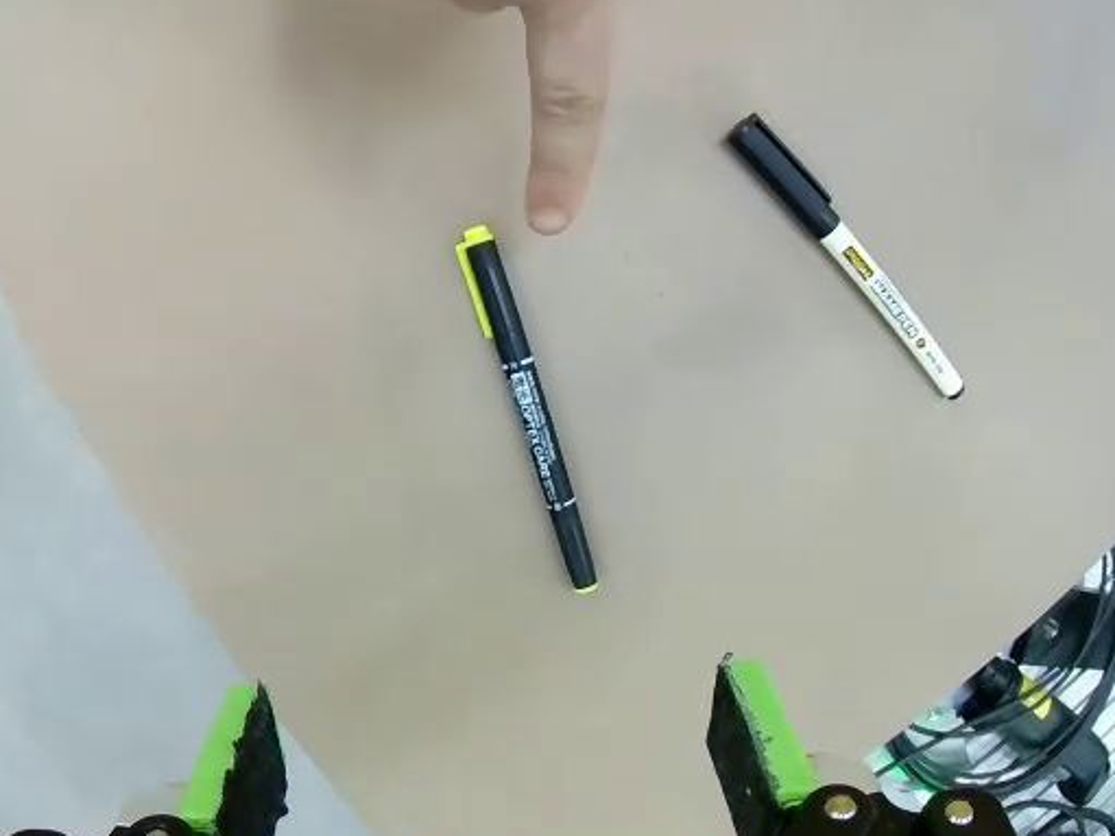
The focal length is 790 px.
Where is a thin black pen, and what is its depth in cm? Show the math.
Position in the image: (529, 404)
Edge pixels: (469, 228), (585, 592)
Span in pixels = √((585 − 469)² + (592 − 228)²) = 382 px
Real span ≈ 13.4 cm
Depth = focal length × real span / span in pixels = 790 × 13.4 / 382 = 27.7 cm
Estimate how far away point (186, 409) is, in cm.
27.1
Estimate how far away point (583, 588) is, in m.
0.279
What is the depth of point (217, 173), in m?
0.258
